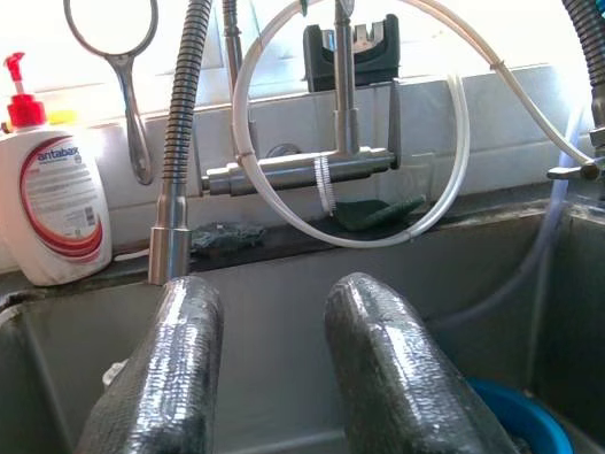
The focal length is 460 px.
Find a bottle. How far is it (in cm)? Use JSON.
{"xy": [45, 177], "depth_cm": 38.6}
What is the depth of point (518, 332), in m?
0.502
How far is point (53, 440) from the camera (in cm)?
42.7
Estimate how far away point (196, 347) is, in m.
0.071
